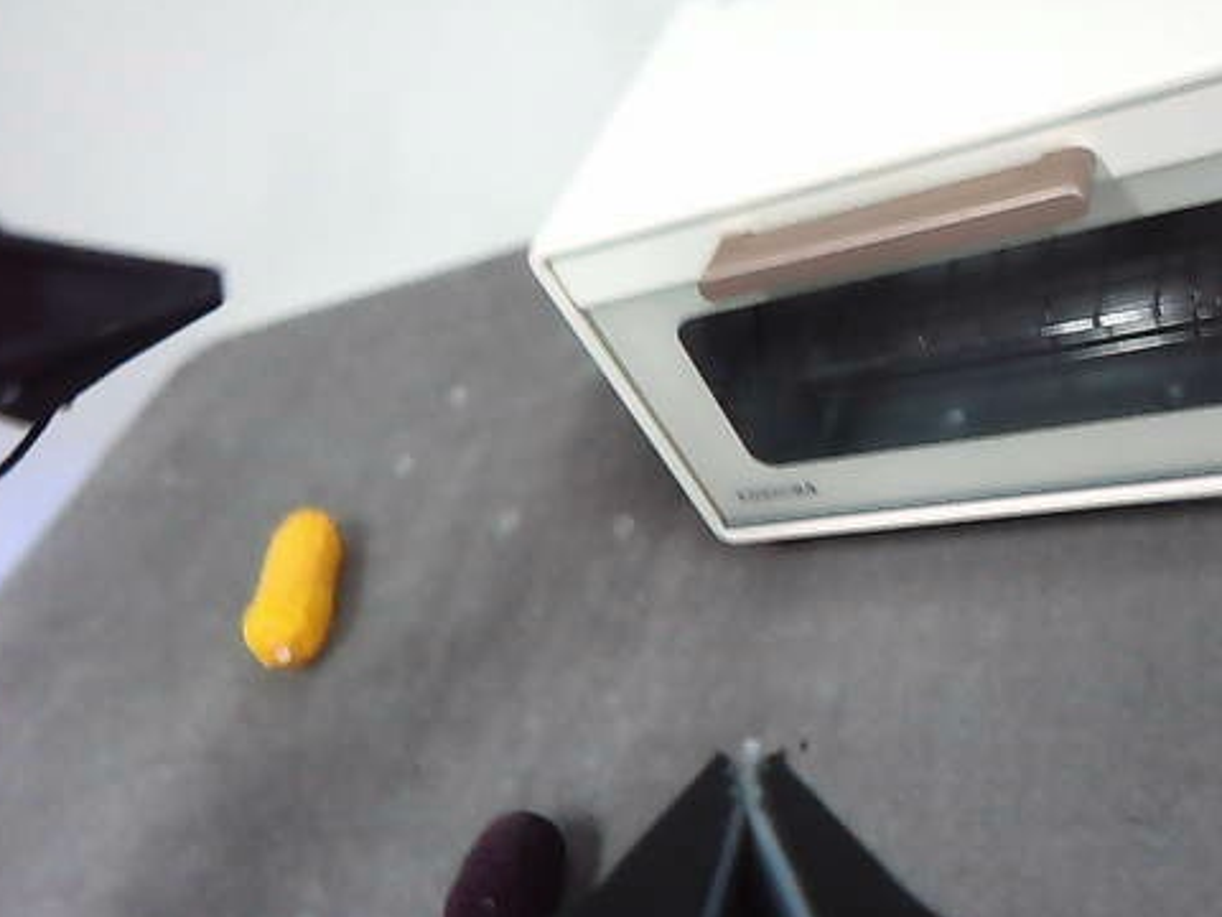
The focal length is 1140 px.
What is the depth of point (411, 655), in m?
0.652
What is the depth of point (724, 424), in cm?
50.2
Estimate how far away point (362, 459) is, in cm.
82.7
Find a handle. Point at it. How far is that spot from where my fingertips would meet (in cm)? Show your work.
Where the fingertips would meet: at (755, 777), depth: about 13.4 cm
Handle: at (1032, 197), depth: about 34.9 cm
Ahead = object depth - fingertip depth = 34.9 - 13.4 = 21.5 cm
Right of the fingertips: about 8.4 cm
Down from the fingertips: about -13.5 cm
Distance = sqrt(ahead^2 + right^2 + down^2) = sqrt(21.5^2 + 8.4^2 + (-13.5)^2) = 26.7 cm
